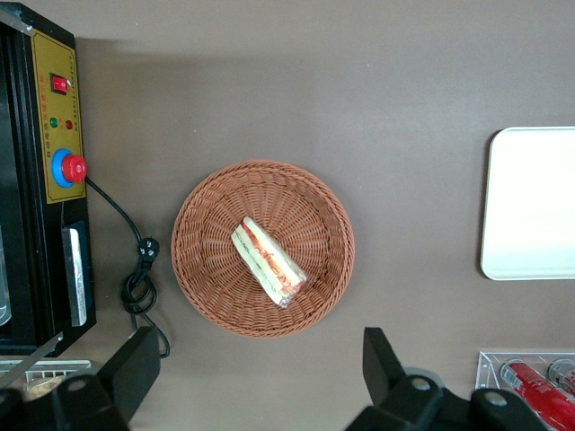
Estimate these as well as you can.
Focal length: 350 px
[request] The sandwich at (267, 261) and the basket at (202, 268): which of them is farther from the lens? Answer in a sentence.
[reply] Ranking the sandwich at (267, 261) and the basket at (202, 268) by depth, the farther comes out as the basket.
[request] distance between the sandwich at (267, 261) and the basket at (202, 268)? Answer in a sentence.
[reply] The estimated distance from the basket at (202, 268) to the sandwich at (267, 261) is 14.2 cm.
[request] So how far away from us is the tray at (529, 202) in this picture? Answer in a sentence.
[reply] The photo places the tray at (529, 202) at a depth of 60.0 cm.
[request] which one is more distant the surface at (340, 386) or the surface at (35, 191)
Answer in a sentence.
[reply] Of the two, the surface at (340, 386) and the surface at (35, 191), the farther is the surface at (340, 386).
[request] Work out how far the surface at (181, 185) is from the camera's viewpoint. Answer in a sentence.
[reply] The surface at (181, 185) appears at a camera distance of 59.2 cm.
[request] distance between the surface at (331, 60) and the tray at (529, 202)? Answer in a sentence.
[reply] Measured point to point, the surface at (331, 60) and the tray at (529, 202) are 41.7 cm apart.
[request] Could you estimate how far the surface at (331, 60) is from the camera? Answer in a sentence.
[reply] Measured from the camera, the surface at (331, 60) is 56.0 cm away.
